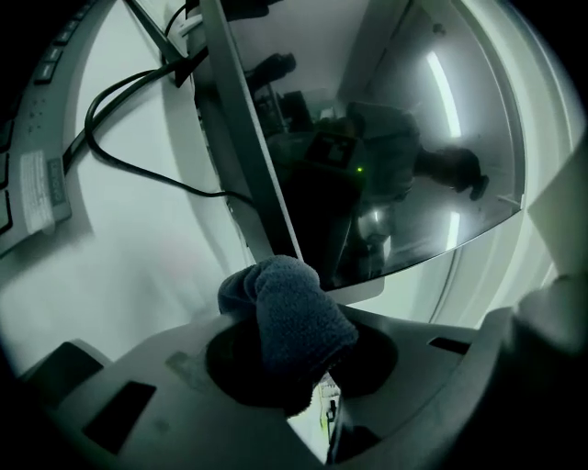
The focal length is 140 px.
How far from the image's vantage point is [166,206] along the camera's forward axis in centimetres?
10.7

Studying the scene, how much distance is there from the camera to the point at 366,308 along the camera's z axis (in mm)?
678

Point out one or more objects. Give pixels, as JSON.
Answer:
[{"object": "computer monitor", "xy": [394, 164]}, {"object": "cloth", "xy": [296, 317]}]

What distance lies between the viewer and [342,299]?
27.4cm

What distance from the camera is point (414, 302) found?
68.5 cm

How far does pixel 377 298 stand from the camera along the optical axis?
2.136 ft

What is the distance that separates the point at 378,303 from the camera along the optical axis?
0.67 meters
